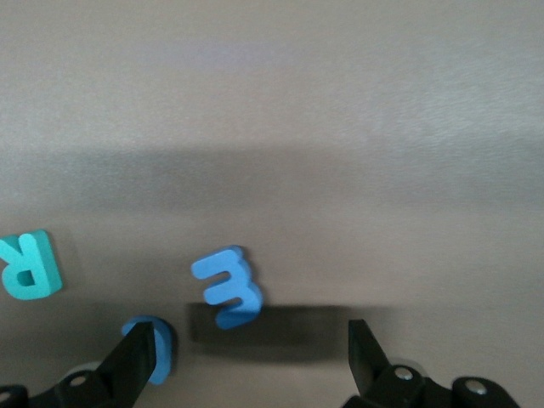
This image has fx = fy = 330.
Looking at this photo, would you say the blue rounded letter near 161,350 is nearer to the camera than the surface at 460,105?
no
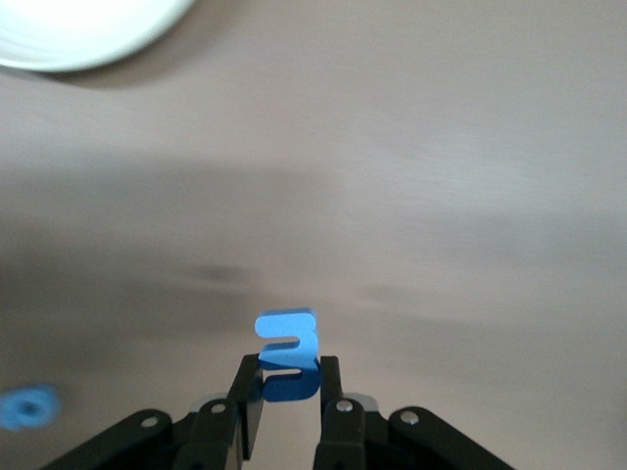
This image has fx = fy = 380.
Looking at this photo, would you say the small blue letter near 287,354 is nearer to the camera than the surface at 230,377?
yes
